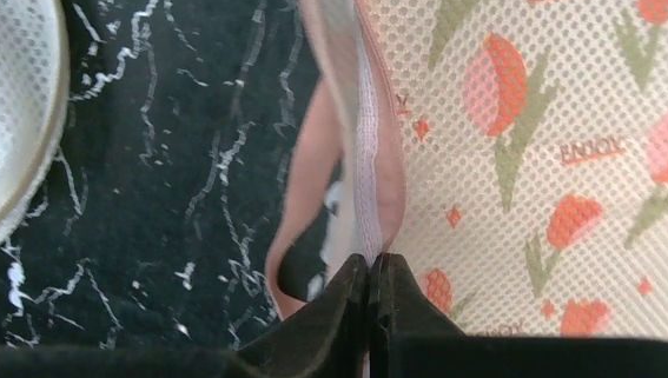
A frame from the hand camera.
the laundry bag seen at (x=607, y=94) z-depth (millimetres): 152
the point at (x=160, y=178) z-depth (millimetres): 260
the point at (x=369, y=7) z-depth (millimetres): 145
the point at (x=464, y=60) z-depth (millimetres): 150
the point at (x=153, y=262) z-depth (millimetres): 277
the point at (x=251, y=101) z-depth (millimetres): 236
